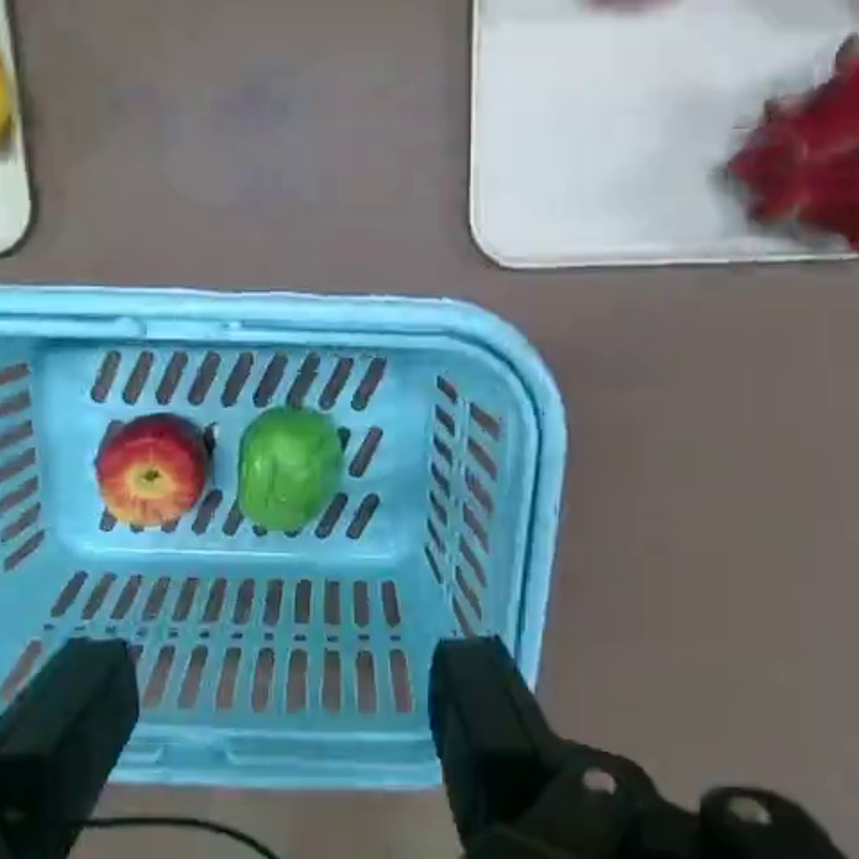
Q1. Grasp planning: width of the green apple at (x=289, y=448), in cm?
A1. ~6.5 centimetres

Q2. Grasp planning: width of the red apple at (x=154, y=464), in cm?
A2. ~6.5 centimetres

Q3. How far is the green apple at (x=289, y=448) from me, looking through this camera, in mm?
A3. ~408 millimetres

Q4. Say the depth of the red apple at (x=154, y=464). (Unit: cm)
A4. ~41.6 centimetres

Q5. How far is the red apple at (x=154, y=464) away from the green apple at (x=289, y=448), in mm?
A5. ~82 millimetres

